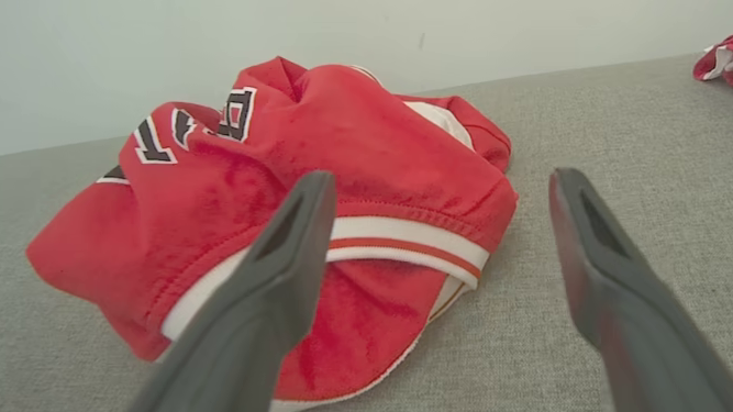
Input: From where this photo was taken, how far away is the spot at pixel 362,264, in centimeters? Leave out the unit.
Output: 21.6
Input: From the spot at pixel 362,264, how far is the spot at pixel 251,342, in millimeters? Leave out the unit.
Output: 137
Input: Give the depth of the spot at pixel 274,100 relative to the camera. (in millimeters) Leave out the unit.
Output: 232
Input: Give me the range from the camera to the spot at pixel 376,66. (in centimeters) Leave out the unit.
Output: 63.7
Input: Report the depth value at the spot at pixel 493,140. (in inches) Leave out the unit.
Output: 11.8
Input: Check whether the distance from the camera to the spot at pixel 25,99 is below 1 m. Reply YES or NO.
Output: YES
